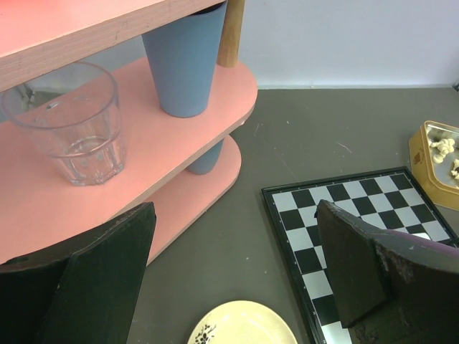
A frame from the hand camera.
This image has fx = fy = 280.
The side-to-side move that centers the gripper on the round cream plate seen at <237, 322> is 0.4 cm right.
Distance from the fingertips to the blue cup seen at <181, 48>: 17.9 cm.
The axial distance from the jaws to the round cream plate is 0.7 cm.
